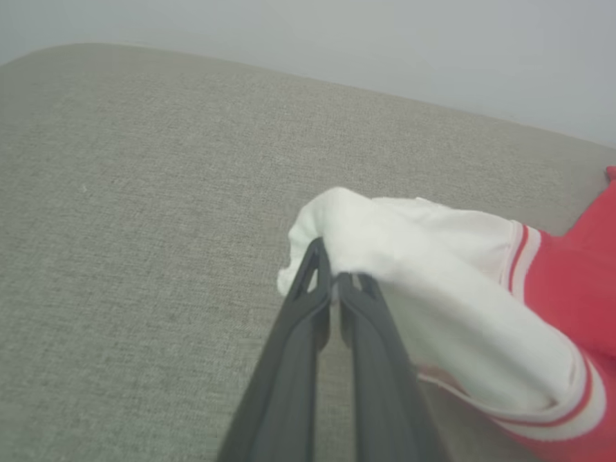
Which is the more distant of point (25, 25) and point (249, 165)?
point (25, 25)

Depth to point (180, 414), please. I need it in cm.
14.4 centimetres

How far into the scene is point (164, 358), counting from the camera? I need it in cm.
15.7 centimetres

